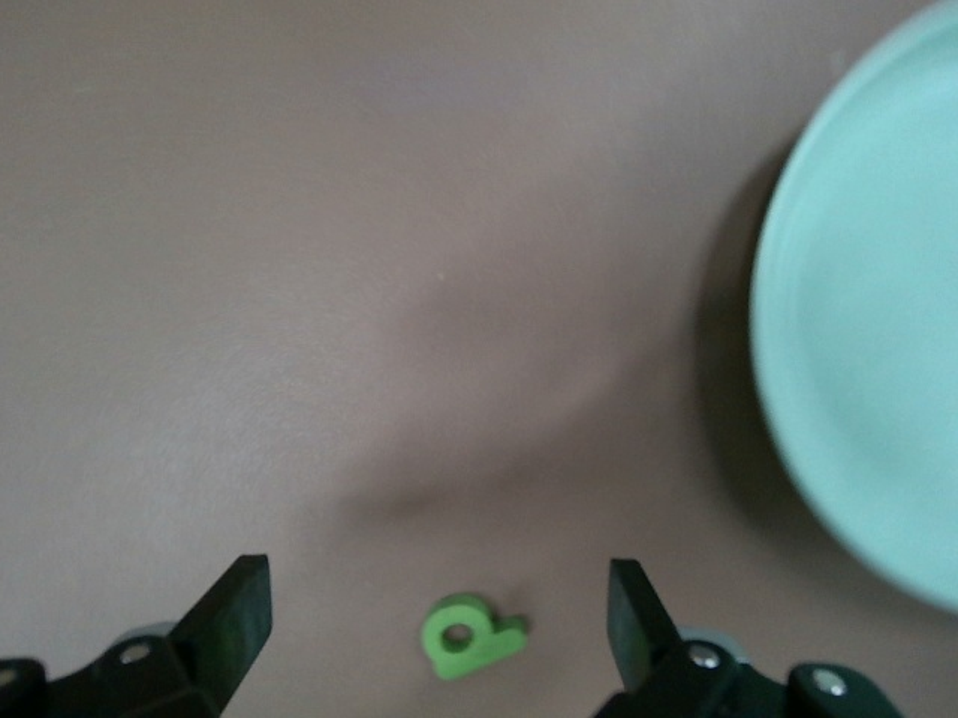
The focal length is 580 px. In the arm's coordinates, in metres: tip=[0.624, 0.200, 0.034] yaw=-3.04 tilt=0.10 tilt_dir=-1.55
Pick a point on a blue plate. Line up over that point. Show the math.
Blue plate: pixel (856, 265)
Going straight down, the gripper lands at: (450, 529)
Offset right in the picture ≈ 0.141 m
Offset up in the picture ≈ 0.090 m
Picture right, in the arm's axes = (cos(yaw), sin(yaw)) = (cos(-3.04), sin(-3.04)) = (-0.995, -0.101)
Picture up, in the arm's axes = (-sin(yaw), cos(yaw)) = (0.101, -0.995)
Move = offset right · picture right + offset up · picture up = 0.141 · (-0.995, -0.101) + 0.090 · (0.101, -0.995) = (-0.131, -0.104) m
Target = tip + move = (0.624, 0.200) + (-0.131, -0.104) = (0.493, 0.096) m
Distance to move = √((-0.131)² + (-0.104)²) = 0.167 m
Lined up before moving (within 0.02 m)? 0.167 ≥ 0.02, so no
